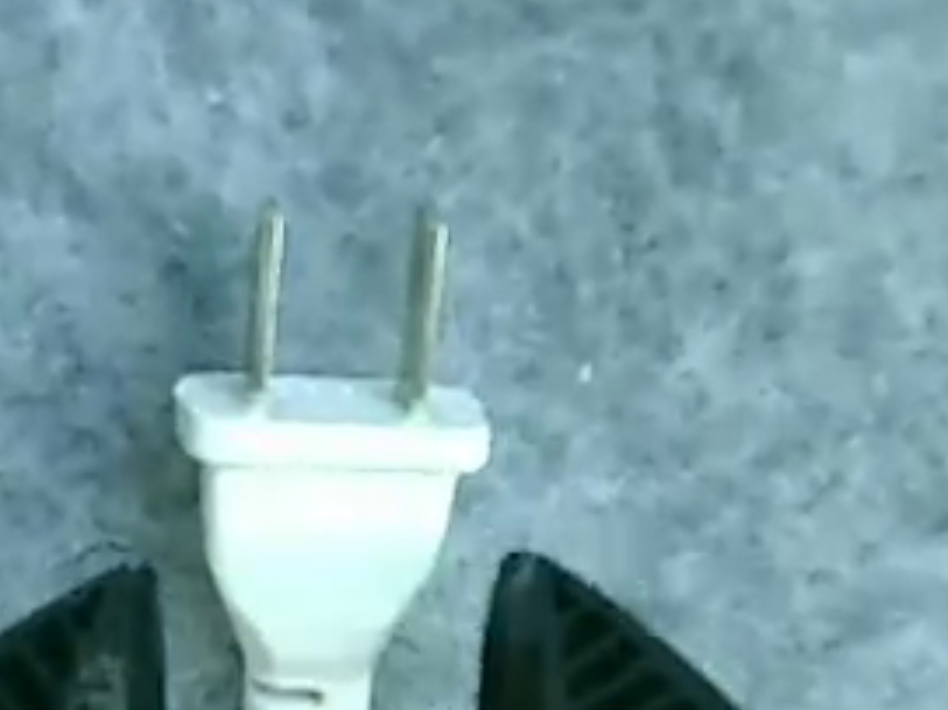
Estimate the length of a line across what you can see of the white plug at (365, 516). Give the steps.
True span ~ 1.9 cm
Opposite edges: (205, 544), (453, 501)
Span in the image = sqrt((453 - 205)**2 + (544 - 501)**2) = 252 px
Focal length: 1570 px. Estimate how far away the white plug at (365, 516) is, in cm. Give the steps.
Depth = focal length * true span / span in the image = 1570 * 1.9 / 252 = 11.8 cm
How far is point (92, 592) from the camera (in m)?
0.12
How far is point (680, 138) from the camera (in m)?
0.12
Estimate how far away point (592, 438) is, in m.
0.13
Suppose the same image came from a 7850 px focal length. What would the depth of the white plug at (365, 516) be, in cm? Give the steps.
Depth = focal length * true span / span in the image = 7850 * 1.9 / 252 = 59.2 cm
